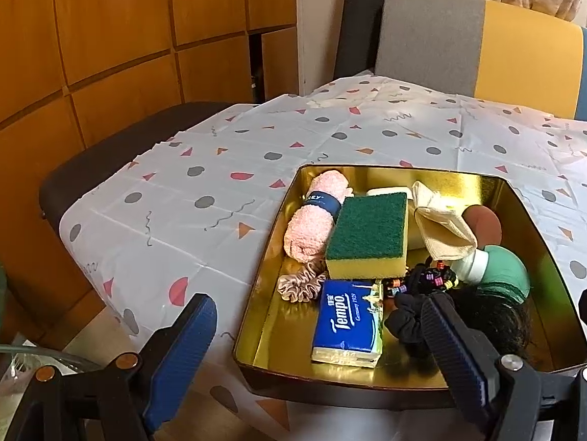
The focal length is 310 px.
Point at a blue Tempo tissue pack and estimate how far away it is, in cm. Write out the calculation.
Position in the image: (348, 323)
Endpoints: (317, 321), (381, 325)
Size in the image = sqrt((381 - 317)**2 + (325 - 321)**2) = 64 px
True size ~ 5.1 cm
Depth = focal length * true size / size in the image = 310 * 5.1 / 64 = 24.7 cm
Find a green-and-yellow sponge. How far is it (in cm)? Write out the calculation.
Position in the image: (369, 236)
Endpoints: (330, 235), (407, 236)
Size in the image = sqrt((407 - 330)**2 + (236 - 235)**2) = 77 px
True size ~ 7.1 cm
Depth = focal length * true size / size in the image = 310 * 7.1 / 77 = 28.6 cm
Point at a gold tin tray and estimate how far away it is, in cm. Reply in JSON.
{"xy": [555, 272], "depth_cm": 23.1}
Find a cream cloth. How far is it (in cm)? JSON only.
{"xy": [440, 224], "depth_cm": 27.6}
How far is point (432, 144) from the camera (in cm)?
55.7
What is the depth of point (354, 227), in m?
0.296
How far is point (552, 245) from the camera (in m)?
0.332
